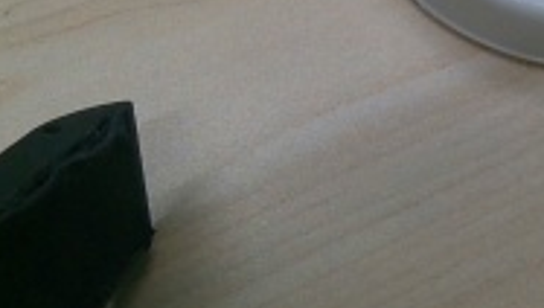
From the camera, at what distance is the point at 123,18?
0.121 m

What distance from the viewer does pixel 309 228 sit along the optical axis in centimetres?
10.0

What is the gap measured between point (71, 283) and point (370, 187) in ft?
0.147

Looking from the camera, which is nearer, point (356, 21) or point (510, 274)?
point (510, 274)

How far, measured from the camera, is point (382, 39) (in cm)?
11.0

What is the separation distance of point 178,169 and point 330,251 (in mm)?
28

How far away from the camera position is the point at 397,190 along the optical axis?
99mm

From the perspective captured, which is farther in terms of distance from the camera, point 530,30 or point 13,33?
point 13,33

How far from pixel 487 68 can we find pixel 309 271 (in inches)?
1.78

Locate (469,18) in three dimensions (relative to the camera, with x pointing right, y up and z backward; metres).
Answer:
(0.033, 0.023, -0.102)

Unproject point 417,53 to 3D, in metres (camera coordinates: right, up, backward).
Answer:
(0.025, 0.017, -0.107)

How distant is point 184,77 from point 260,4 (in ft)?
0.063

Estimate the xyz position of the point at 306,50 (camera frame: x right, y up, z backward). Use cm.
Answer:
(0.6, 1.8, -11.1)

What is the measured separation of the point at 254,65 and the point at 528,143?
0.160 feet

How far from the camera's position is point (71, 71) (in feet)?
0.388

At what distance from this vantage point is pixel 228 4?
118 mm

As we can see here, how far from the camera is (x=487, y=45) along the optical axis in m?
0.104

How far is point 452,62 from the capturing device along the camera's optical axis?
0.346 feet

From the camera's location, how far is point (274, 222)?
0.101 metres

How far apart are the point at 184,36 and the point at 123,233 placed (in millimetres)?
43
